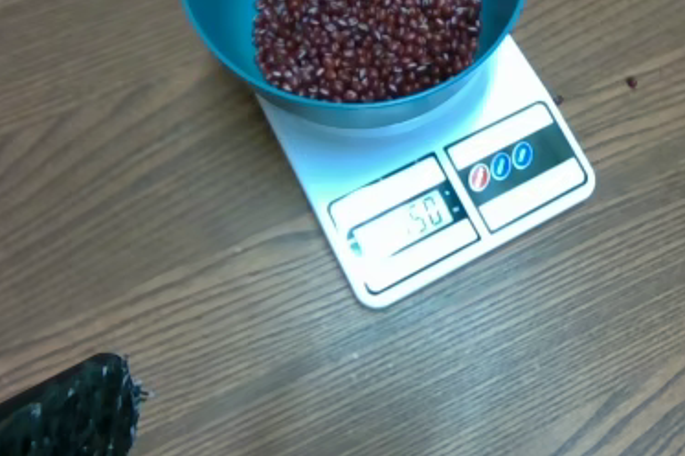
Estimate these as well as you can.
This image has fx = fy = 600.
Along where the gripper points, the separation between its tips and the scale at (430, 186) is 0.23 m.
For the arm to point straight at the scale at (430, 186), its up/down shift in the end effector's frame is 0.08 m down.
